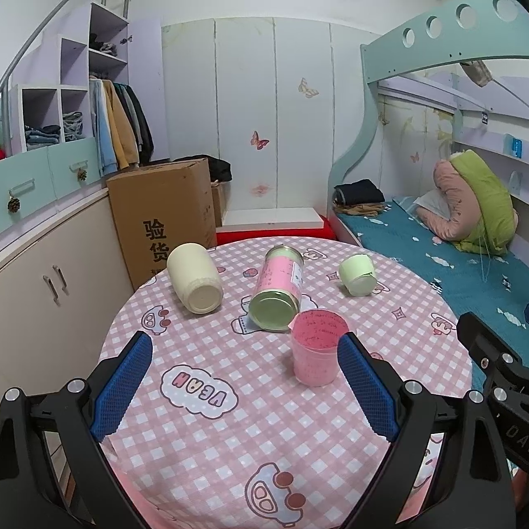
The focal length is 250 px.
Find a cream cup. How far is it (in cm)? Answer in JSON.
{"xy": [194, 284], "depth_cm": 34.4}
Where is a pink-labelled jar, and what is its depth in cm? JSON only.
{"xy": [277, 288], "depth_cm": 31.4}
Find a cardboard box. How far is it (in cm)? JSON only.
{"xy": [166, 218], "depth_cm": 109.1}
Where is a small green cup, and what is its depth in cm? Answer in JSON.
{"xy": [357, 274], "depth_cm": 36.1}
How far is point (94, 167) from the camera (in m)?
1.038
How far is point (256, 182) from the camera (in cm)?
169.6
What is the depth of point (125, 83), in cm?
122.2
